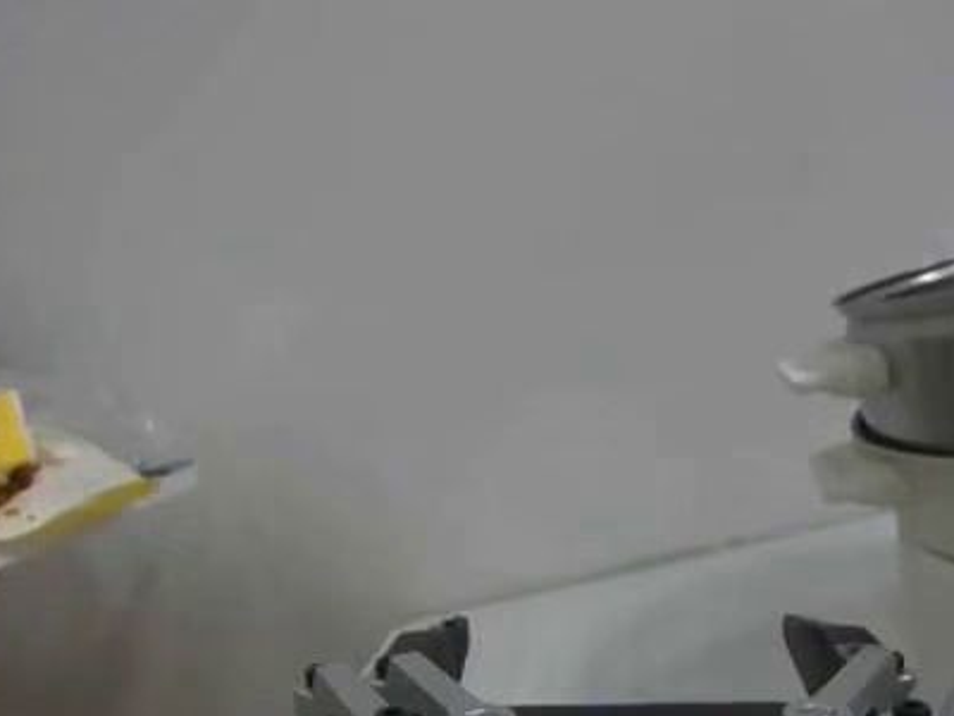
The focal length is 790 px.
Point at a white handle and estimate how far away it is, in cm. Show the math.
Pixel: (843, 371)
Edges: (778, 369), (888, 369)
Size in pixels = 888 − 778 = 110 px
Real size ≈ 5.4 cm
Depth = focal length × real size ÷ size in pixels = 790 × 5.4 ÷ 110 = 38.8 cm
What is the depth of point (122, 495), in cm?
53.7
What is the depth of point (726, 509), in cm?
74.5
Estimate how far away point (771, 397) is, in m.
0.722
